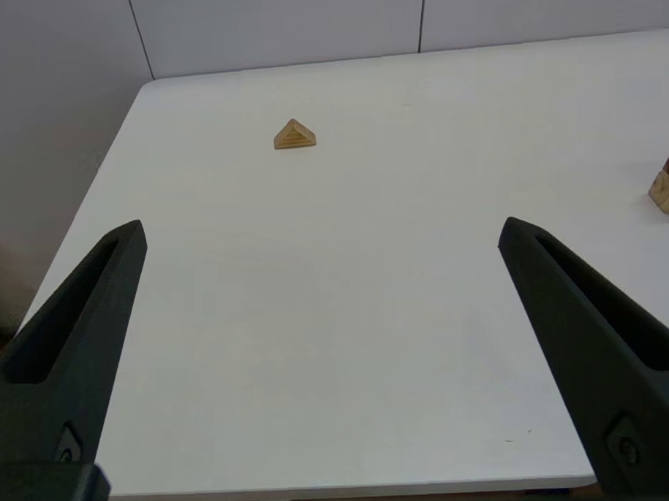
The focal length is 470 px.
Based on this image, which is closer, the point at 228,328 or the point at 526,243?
the point at 526,243

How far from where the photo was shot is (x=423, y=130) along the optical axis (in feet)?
1.80

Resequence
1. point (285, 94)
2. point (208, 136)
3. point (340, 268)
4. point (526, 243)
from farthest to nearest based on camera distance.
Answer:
point (285, 94) → point (208, 136) → point (340, 268) → point (526, 243)

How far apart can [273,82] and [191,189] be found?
25.4 centimetres

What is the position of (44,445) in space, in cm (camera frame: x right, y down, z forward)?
(-4.1, 2.8, 6.3)

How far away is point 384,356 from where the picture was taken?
33.5 cm

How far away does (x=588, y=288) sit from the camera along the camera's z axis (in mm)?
99

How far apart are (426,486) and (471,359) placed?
0.303 feet

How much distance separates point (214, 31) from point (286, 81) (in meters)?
0.12

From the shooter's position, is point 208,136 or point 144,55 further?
point 144,55

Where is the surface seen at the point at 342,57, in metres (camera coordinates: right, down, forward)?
(0.010, -0.286, 0.701)

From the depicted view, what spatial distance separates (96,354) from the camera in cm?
8.4

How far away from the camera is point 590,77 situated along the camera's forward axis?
0.62 metres

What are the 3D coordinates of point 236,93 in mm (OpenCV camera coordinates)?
(-136, -218, 644)

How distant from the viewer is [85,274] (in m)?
0.09

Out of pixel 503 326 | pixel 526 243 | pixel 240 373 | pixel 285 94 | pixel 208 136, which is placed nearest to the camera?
pixel 526 243

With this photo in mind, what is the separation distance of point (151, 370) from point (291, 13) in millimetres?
530

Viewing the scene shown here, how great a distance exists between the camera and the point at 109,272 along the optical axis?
95 millimetres

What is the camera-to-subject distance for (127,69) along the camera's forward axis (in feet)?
2.23

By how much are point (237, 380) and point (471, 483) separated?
15.9cm

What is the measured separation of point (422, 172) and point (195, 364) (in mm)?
293

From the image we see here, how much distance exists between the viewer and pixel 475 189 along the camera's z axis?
46.5 cm

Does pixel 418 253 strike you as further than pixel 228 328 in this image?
Yes
